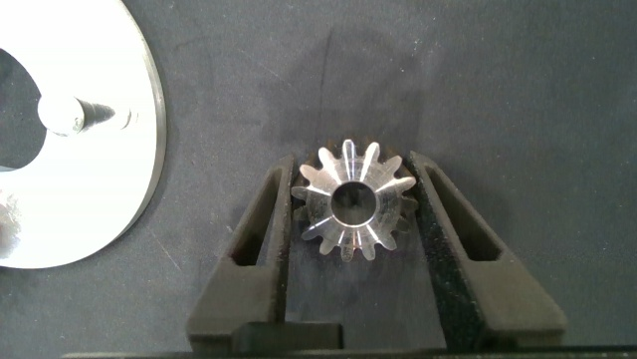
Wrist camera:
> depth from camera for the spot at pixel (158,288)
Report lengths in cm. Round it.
15cm
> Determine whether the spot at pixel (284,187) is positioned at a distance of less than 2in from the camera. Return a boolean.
False
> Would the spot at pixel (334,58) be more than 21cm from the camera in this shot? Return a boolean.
False
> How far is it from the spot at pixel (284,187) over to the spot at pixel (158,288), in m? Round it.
0.09m
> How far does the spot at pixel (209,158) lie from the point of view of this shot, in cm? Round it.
13cm
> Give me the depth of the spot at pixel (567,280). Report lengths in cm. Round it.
13cm
